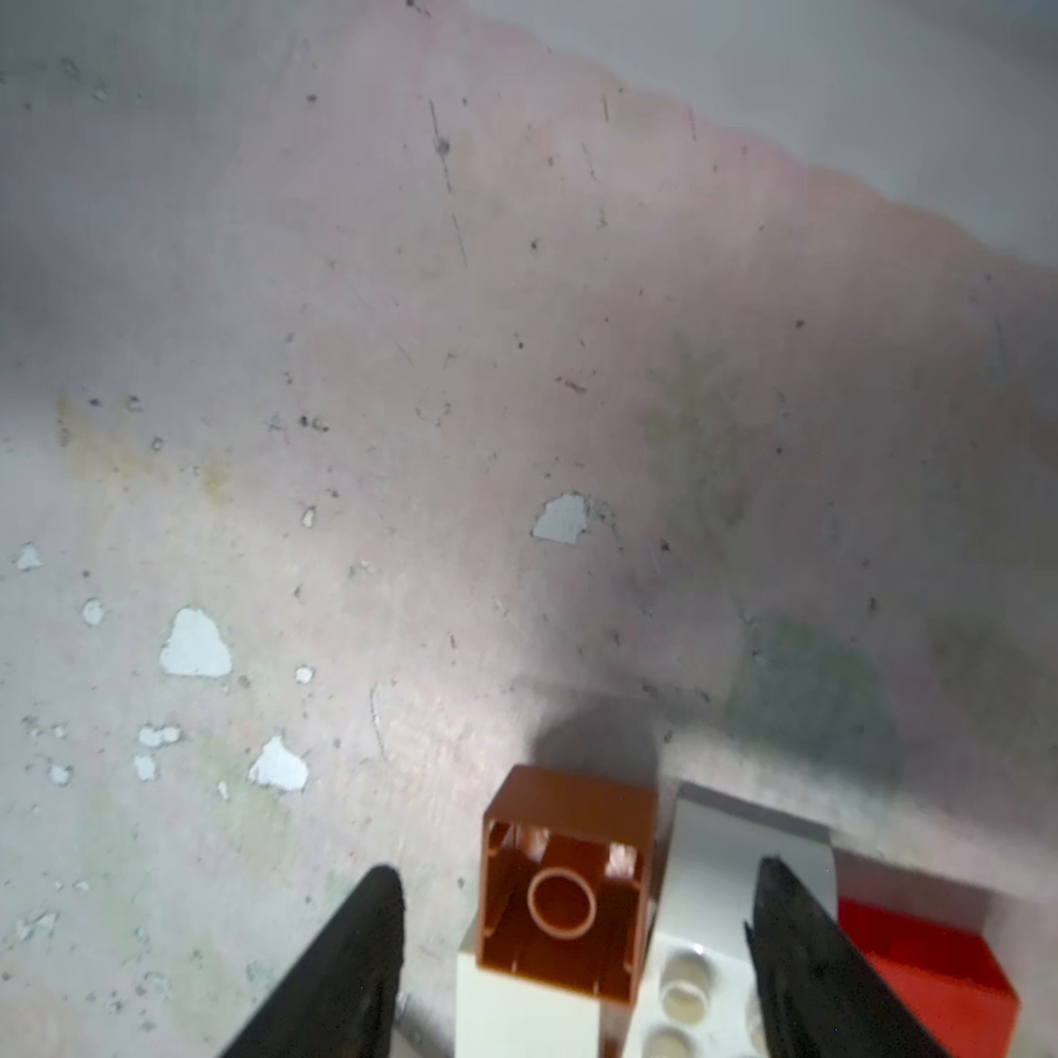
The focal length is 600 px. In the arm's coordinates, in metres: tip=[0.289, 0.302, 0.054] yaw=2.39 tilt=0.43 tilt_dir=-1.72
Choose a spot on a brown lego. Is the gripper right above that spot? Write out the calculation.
Brown lego: at (568, 828)
Spot straight below the gripper: (586, 824)
Gap right in the image ≈ -0.003 m
Gap up in the image ≈ 0.002 m
Image right, in the arm's axes = (cos(yaw), sin(yaw)) = (cos(2.39), sin(2.39)) = (-0.731, 0.683)
Image up, in the arm's axes = (-sin(yaw), cos(yaw)) = (-0.683, -0.731)
Move = gap right × image right + gap up × image up = -0.003 × (-0.731, 0.683) + 0.002 × (-0.683, -0.731) = (0.001, -0.004) m
Goal = tip + move = (0.289, 0.302) + (0.001, -0.004) = (0.290, 0.298) m
Length of the move = √(0.001² + (-0.004)²) = 0.004 m
Lined up (within 0.02 m)? 0.004 < 0.02, so yes
